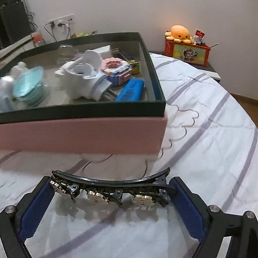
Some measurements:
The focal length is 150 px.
Input: Please tell me the depth of the teal lidded dish at (29,88) as seen from the camera. Tell me briefly.
Output: Approximately 17.0 cm.
Input: Let me know whether the blue bar at (130,90) is farther from the camera than 8 cm.
Output: Yes.
Input: How much larger is the depth of the orange plush at (180,34) than that of the black hair clip at (111,186)? Tell me briefly.
Output: About 74.9 cm.
Input: Okay, how far behind the surface at (70,208) does the surface at (153,173) sit? Tell me briefly.
Output: Roughly 2.1 cm.
Input: Ranking the surface at (107,12) and the surface at (193,172) by distance from the camera, which comes out farther? Tell me briefly.
Output: It would be the surface at (107,12).
Input: Which object, the surface at (0,107) or the surface at (158,37), has more distance to the camera? Tell me briefly.
Output: Farther: the surface at (158,37)
Input: Find the distance between the surface at (129,169) and the camera. Tell me briefly.
Output: The depth is 12.8 cm.
Input: dist the surface at (129,169) to the surface at (153,173)? Tell me briefly.
Output: Around 2.2 cm, point to point.
